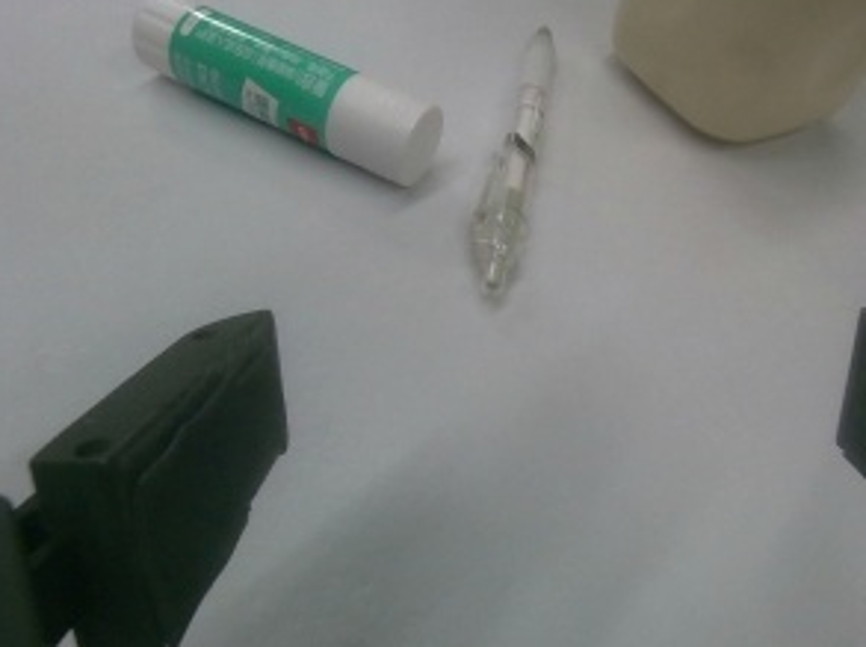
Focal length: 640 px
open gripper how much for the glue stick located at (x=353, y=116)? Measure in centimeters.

The glue stick located at (x=353, y=116): about 2.3 cm.

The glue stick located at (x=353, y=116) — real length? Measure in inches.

I'd guess 3.9 in.

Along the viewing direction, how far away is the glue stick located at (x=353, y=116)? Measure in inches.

Somewhere near 7.1 in.

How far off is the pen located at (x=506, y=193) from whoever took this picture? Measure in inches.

That's 7.5 in.

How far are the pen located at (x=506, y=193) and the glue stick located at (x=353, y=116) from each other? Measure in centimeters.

Around 4.9 cm.

